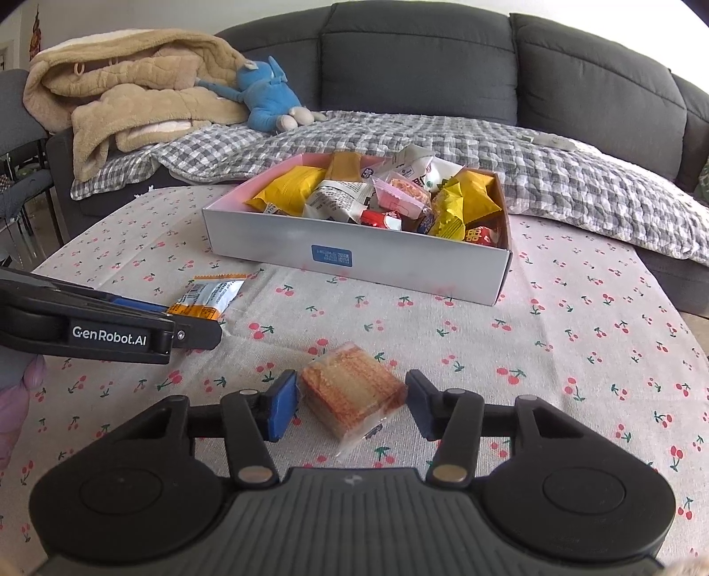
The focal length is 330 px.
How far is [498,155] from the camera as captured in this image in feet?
1.216

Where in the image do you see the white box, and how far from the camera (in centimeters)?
(355, 253), 23.5 centimeters

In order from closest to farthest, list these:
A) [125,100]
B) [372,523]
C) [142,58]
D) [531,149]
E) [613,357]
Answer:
[372,523]
[613,357]
[531,149]
[125,100]
[142,58]

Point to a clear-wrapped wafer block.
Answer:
(352, 390)

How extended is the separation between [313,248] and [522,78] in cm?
88.6

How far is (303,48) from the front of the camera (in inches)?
31.51

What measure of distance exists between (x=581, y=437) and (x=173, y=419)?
104 mm

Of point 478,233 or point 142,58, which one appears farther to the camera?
point 142,58

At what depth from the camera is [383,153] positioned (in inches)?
16.34

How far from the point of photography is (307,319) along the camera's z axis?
21.2 centimetres

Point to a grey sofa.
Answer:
[421,58]

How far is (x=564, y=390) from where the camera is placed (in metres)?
0.156

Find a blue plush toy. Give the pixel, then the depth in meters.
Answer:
(266, 98), 0.679 meters

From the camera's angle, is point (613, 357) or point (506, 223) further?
point (506, 223)

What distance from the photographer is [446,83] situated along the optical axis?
710 mm

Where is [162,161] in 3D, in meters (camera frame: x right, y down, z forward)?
(-0.344, -0.255, 0.491)

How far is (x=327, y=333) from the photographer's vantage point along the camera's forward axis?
200 mm

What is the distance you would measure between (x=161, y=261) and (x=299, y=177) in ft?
0.550

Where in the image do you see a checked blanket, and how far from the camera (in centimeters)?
(488, 155), 37.3 centimeters

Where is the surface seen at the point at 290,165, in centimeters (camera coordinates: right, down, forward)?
(-7.6, -16.9, 38.5)

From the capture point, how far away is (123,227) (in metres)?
0.379

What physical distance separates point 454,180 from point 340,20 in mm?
904
